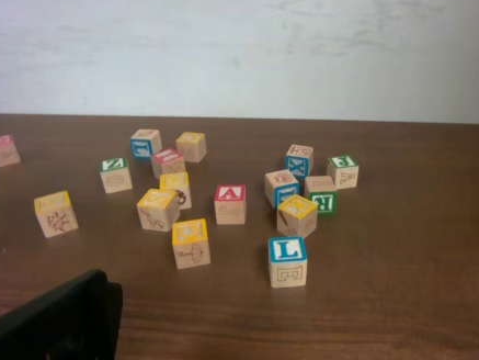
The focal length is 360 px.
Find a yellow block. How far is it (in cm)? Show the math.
Pixel: (190, 232)
Endpoints: (172, 234), (207, 229)
Size in the image = sqrt((207 - 172)**2 + (234 - 229)**2) = 35 px
True size ~ 3.1 cm
Depth = focal length * true size / size in the image = 360 * 3.1 / 35 = 31.9 cm
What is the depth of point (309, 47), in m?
0.579
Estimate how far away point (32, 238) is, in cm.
35.7
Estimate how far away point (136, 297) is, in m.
0.295
